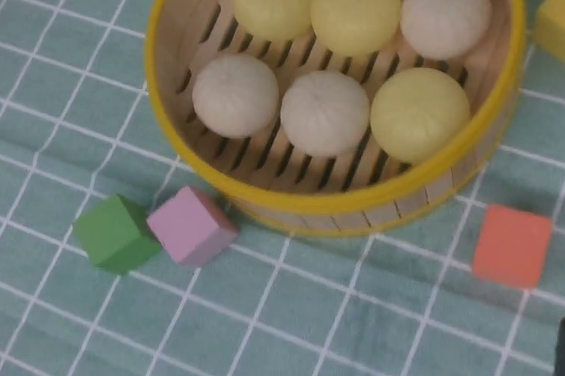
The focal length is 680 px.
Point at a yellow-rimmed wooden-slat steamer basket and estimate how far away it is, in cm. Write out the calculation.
Location: (355, 193)
Edge pixels: (147, 78), (520, 78)
Span in pixels = 520 - 147 = 373 px
Actual span ≈ 21.1 cm
Distance from the camera = focal length × actual span / span in pixels = 680 × 21.1 / 373 = 38.5 cm
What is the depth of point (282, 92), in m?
0.419
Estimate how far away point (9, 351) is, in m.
0.436
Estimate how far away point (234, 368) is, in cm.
40.4
